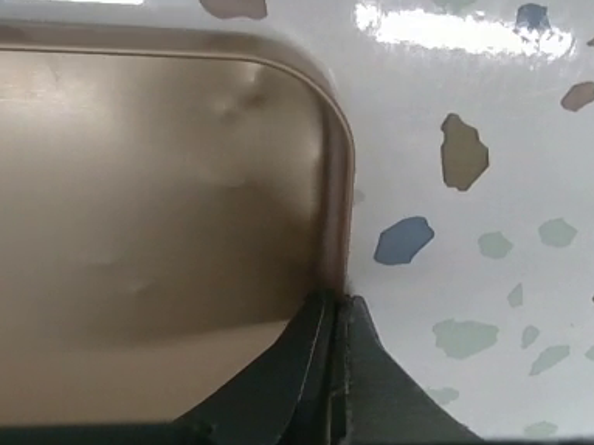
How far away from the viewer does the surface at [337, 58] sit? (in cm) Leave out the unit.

12

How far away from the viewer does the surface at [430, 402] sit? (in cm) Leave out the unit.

8

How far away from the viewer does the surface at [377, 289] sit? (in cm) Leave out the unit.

15

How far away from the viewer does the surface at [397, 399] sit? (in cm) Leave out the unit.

8

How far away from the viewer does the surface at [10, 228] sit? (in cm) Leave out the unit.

13

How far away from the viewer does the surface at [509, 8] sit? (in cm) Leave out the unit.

11

